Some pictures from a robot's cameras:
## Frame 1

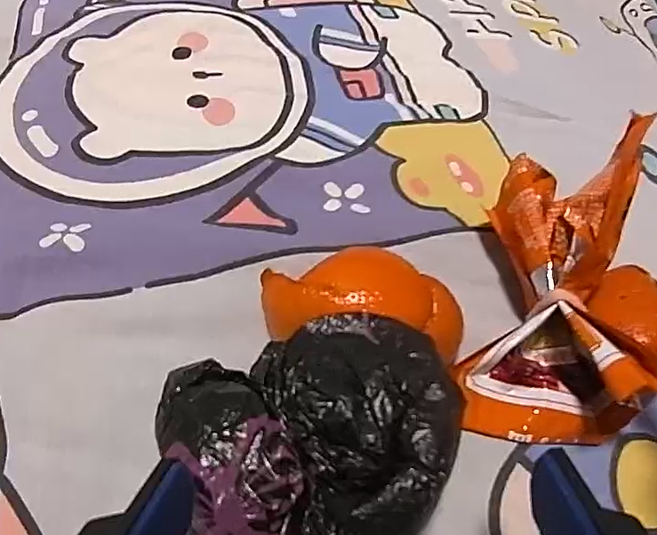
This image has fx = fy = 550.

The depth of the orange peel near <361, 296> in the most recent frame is 161mm.
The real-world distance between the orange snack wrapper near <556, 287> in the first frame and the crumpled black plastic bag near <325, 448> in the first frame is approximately 113mm.
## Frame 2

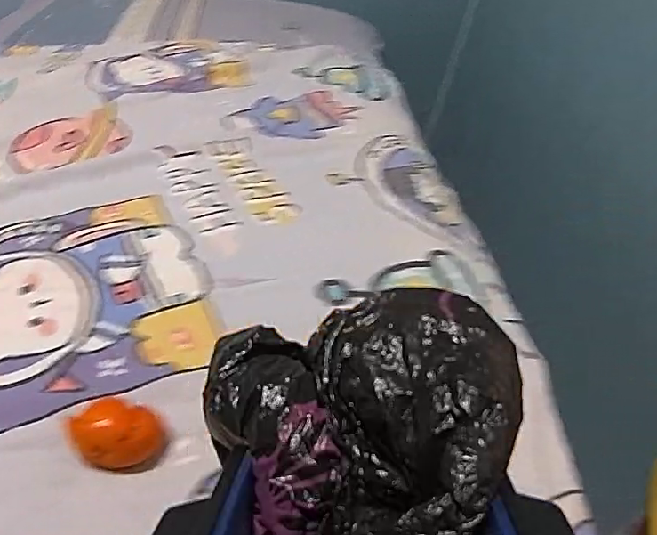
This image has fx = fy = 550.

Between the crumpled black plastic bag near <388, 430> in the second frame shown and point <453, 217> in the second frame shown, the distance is 596mm.
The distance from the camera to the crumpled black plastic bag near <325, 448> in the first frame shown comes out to 121mm.
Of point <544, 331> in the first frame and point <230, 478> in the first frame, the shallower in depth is point <230, 478> in the first frame.
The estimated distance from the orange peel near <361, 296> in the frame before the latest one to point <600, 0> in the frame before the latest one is 482mm.
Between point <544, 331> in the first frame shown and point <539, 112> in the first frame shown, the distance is 163mm.
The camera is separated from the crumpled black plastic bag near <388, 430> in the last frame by 104mm.
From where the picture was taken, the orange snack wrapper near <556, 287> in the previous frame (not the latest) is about 188mm away.
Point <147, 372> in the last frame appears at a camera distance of 394mm.
